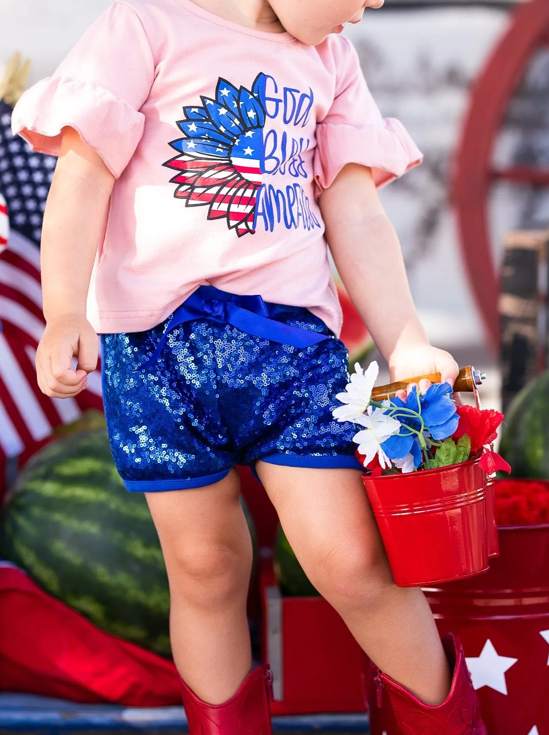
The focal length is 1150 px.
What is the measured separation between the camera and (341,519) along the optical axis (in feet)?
6.24

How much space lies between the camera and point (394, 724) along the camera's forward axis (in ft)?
6.96

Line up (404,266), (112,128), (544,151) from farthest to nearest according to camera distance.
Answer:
(544,151)
(404,266)
(112,128)

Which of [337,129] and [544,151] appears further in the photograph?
[544,151]

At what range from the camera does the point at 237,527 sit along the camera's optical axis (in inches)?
81.1

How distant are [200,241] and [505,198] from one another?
2.22m

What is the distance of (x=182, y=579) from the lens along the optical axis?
2.05m

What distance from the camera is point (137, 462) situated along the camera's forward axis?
1.96 metres

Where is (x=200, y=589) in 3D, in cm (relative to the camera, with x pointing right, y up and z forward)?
(-13, -39, 204)

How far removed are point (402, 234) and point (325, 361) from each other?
197 cm

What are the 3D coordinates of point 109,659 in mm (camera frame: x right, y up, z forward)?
(-361, -638, 2547)

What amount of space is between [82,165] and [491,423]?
0.78 meters

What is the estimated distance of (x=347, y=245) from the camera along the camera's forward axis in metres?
2.11

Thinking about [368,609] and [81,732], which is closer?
[368,609]

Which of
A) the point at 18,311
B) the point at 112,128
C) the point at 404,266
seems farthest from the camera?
the point at 18,311

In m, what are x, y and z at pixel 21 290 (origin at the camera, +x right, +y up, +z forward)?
(-0.67, 0.20, 3.04)

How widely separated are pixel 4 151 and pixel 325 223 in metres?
1.17

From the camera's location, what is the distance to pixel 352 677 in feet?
8.14

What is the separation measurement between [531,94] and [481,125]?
0.73 ft

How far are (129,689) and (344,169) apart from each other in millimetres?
1223

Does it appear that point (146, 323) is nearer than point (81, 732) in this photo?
Yes

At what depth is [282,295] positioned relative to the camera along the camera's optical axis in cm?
194

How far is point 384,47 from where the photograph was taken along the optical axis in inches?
149
